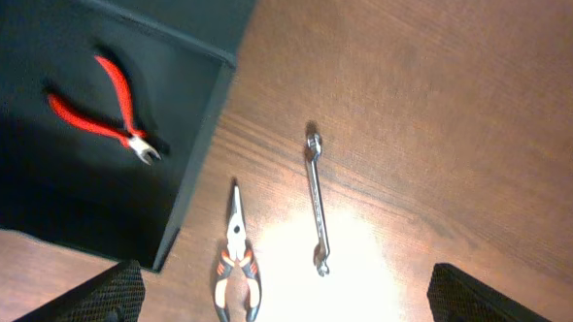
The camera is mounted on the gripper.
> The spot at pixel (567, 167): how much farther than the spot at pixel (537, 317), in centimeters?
30.6 cm
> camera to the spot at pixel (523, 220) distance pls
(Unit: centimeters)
38.2 cm
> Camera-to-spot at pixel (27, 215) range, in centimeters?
25.7 cm
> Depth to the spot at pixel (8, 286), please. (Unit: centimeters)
32.8 cm
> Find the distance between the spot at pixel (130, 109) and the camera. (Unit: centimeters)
28.7 cm
